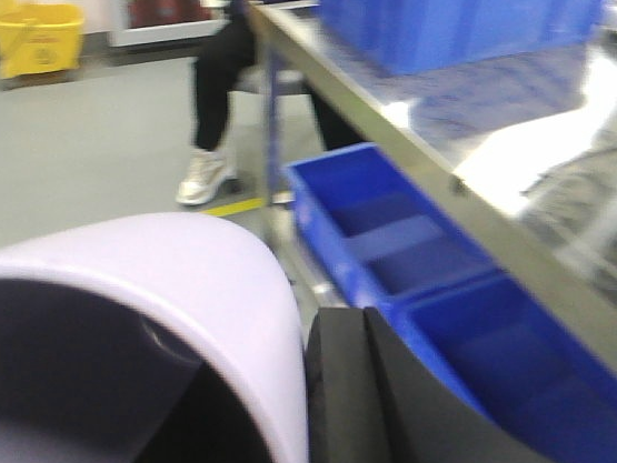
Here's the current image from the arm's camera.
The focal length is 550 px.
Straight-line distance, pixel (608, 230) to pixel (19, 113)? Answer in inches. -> 102.9
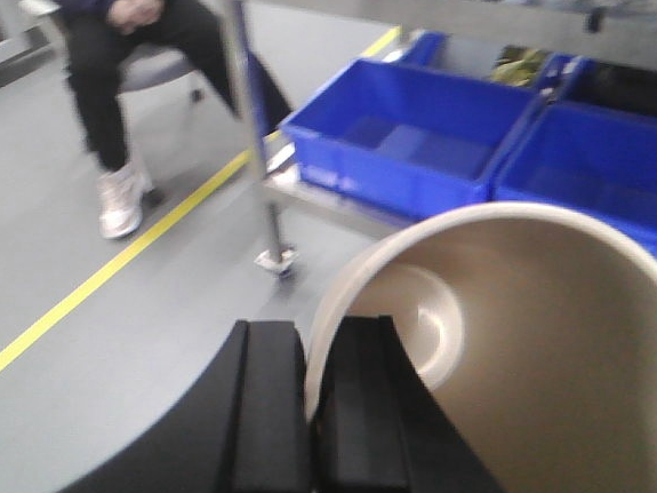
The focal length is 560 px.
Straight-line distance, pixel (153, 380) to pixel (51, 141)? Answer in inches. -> 52.7
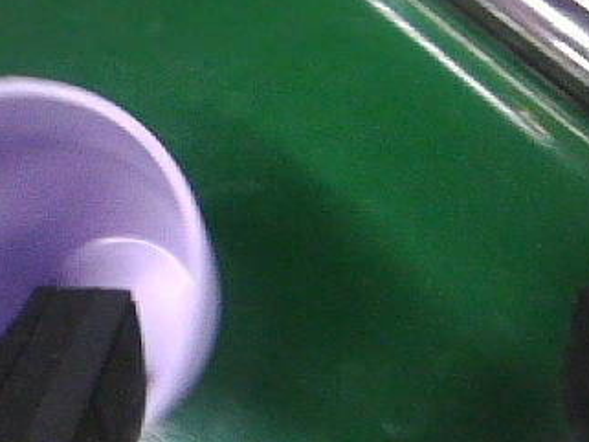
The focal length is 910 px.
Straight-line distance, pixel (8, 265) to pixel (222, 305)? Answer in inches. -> 2.5
